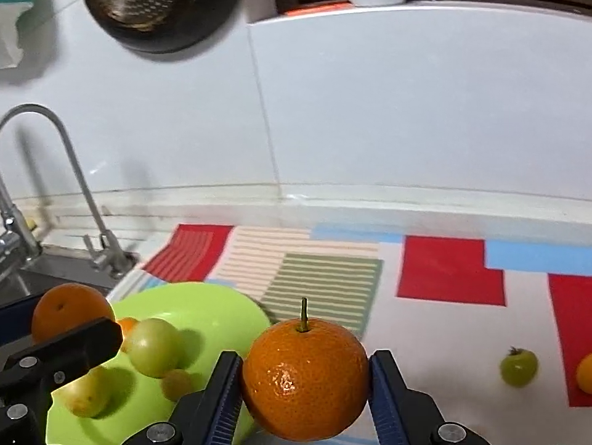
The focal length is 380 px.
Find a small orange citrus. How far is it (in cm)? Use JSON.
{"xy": [304, 372], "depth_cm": 10.1}
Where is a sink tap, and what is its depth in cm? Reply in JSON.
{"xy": [113, 258], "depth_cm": 46.0}
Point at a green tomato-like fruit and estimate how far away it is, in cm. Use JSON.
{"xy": [520, 366], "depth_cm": 23.0}
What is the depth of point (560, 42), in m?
0.241
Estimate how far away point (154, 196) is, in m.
0.505
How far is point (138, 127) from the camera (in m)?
0.445
